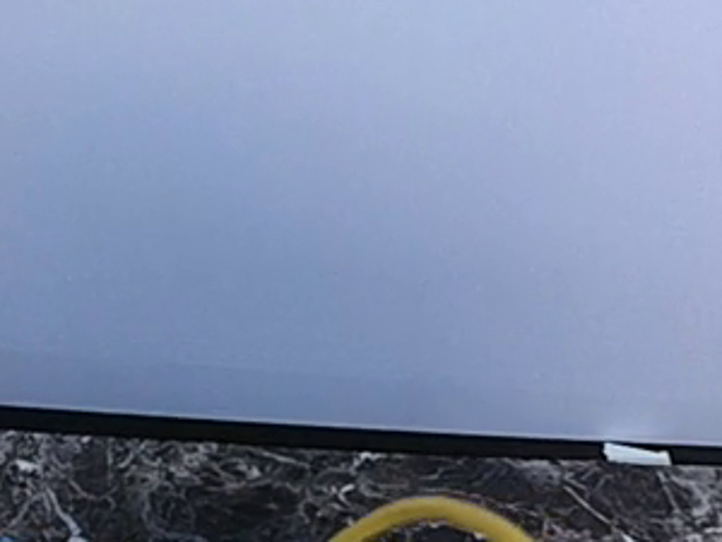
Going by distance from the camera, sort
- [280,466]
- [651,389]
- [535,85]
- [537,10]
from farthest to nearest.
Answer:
[651,389]
[280,466]
[535,85]
[537,10]

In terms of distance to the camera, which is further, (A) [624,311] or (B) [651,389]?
(B) [651,389]

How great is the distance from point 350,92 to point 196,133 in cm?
8.4

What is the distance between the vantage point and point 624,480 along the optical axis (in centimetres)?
59.4

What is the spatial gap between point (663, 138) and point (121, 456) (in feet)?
1.275

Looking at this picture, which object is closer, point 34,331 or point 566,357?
point 34,331

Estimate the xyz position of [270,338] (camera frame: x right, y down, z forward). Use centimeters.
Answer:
(-5.8, 4.3, 52.7)

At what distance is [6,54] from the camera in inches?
14.98

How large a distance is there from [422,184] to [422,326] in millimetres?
109

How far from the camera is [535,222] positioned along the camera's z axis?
0.504m

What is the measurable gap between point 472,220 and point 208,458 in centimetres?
22.3

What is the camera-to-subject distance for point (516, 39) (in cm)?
42.6

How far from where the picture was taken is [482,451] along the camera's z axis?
60.3cm

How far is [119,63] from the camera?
397 mm

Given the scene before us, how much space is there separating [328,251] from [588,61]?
0.616ft

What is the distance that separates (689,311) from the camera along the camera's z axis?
57.4 cm

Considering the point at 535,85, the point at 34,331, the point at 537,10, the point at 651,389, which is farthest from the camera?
the point at 651,389

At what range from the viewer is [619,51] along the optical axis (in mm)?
439

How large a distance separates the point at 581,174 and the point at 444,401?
198mm

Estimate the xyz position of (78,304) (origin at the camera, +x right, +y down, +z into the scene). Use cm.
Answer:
(-17.2, 1.8, 48.4)

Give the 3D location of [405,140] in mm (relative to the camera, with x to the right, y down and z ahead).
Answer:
(25, -72, 455)

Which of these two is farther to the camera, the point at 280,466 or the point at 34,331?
the point at 280,466

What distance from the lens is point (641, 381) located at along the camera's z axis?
0.613 metres
